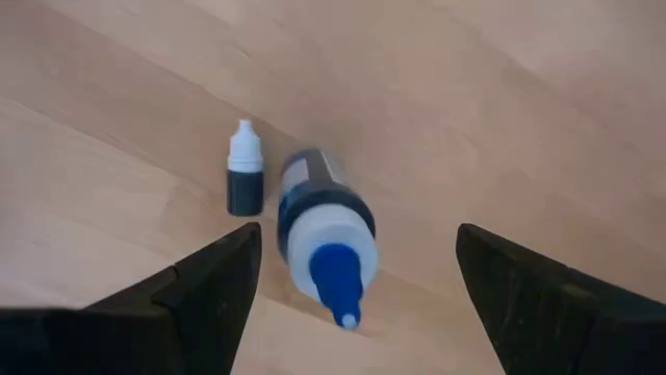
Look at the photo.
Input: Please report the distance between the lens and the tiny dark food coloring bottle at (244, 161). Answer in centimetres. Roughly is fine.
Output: About 17 cm
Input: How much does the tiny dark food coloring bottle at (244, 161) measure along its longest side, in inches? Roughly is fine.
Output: About 2 in
